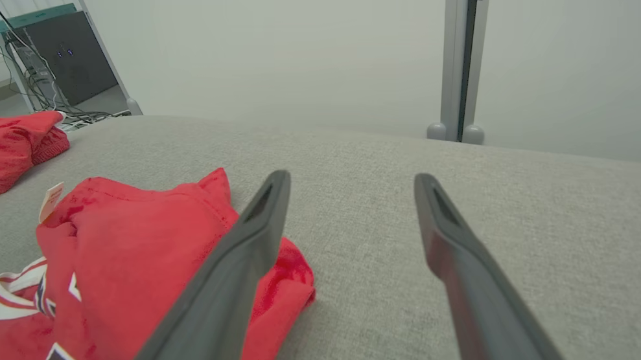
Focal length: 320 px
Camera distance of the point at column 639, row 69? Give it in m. 0.403 meters.
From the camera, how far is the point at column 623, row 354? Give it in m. 0.142 meters.
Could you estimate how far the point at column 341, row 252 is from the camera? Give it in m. 0.227 meters.
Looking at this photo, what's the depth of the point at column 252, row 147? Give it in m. 0.393 meters.
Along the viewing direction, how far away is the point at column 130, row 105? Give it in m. 1.058 meters.
